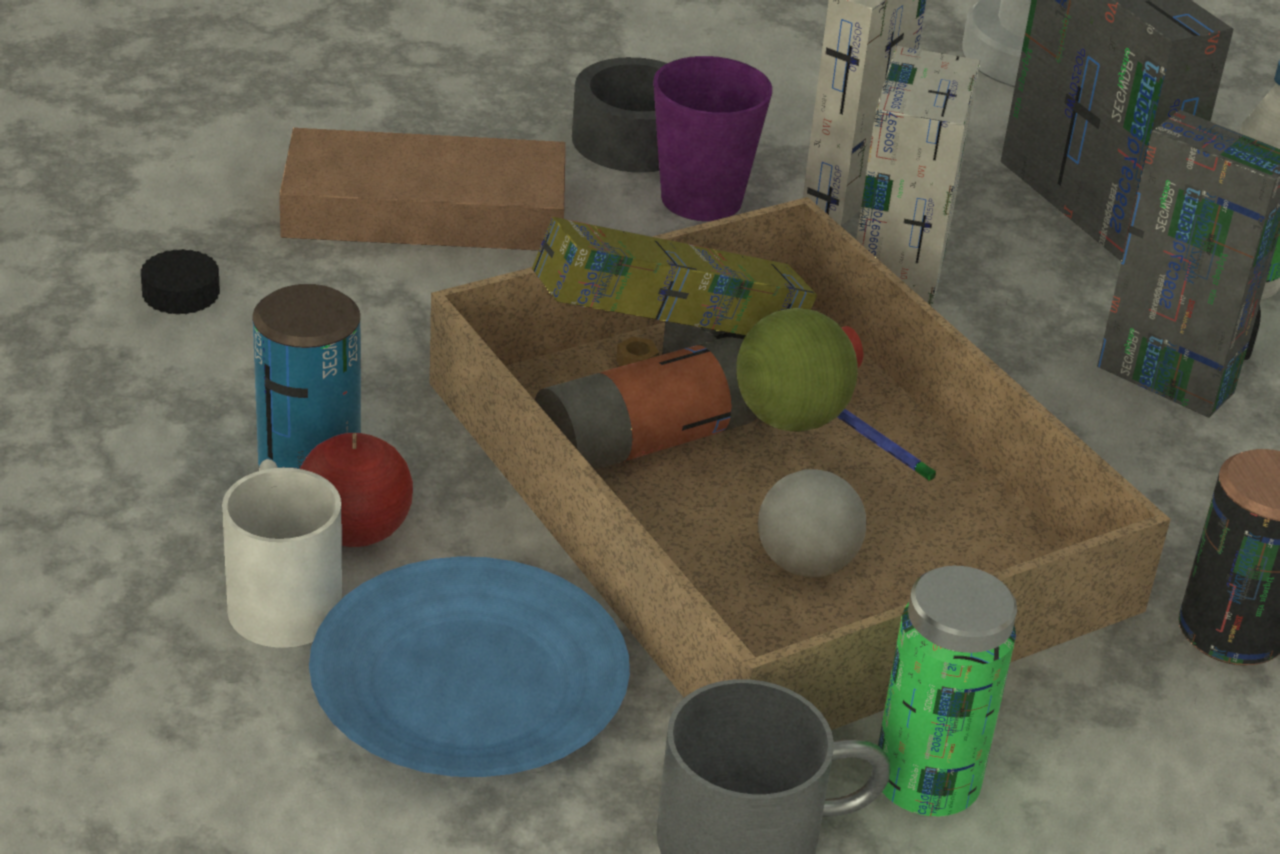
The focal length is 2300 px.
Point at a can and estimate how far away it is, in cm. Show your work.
Location: (305, 371)
Opposite edges: (307, 284), (307, 456)
Span in the image = 456 - 284 = 172 px
Physical span ≈ 10.8 cm
Depth = focal length * physical span / span in the image = 2300 * 10.8 / 172 = 144.4 cm
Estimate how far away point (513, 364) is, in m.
1.59
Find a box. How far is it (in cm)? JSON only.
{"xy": [1106, 100], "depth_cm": 172.5}
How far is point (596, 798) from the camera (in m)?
1.28
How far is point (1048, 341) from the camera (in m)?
1.67
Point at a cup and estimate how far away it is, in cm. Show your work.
Location: (708, 141)
Opposite edges: (657, 138), (759, 138)
Span in the image = 759 - 657 = 102 px
Physical span ≈ 7.6 cm
Depth = focal length * physical span / span in the image = 2300 * 7.6 / 102 = 171.4 cm
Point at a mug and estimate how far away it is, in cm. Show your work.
Location: (754, 758)
Opposite edges: (663, 766), (889, 766)
Span in the image = 889 - 663 = 226 px
Physical span ≈ 12.6 cm
Depth = focal length * physical span / span in the image = 2300 * 12.6 / 226 = 128.2 cm
